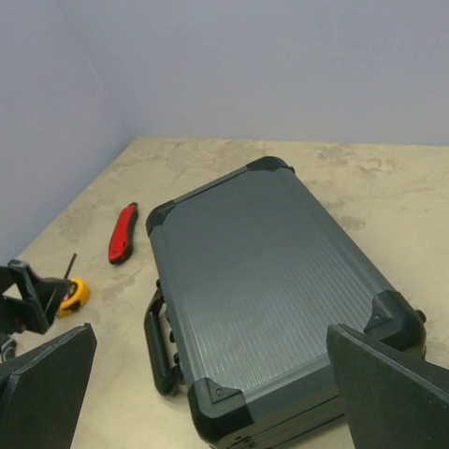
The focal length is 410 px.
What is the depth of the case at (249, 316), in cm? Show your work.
Actual size: about 26.3 cm
Edge pixels: (164, 394), (344, 232)
Size in pixels = sqrt((344 - 164)^2 + (394 - 232)^2) = 242 px
Distance = focal length * actual size / size in pixels = 410 * 26.3 / 242 = 44.6 cm
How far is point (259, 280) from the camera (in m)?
0.42
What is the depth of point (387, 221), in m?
0.54
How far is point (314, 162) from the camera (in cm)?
68.5
